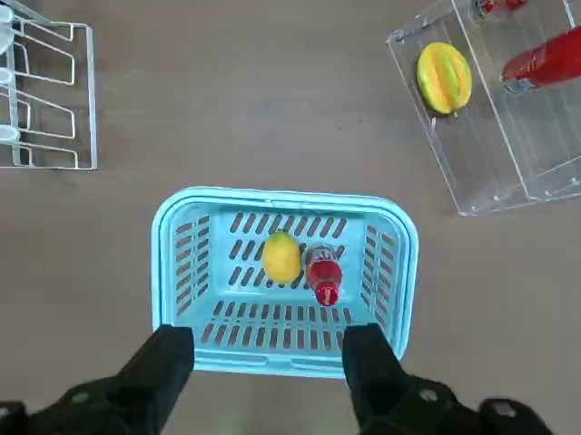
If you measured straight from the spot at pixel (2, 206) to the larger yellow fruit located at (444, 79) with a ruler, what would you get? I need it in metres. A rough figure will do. approximately 0.75 m
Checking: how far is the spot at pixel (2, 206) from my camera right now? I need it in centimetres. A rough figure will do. approximately 60 cm
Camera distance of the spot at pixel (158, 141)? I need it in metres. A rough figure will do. approximately 0.58 m
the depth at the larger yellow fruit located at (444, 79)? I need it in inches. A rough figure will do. approximately 20 in
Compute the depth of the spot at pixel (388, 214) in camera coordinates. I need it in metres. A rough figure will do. approximately 0.42 m
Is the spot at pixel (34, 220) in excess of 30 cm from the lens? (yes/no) yes
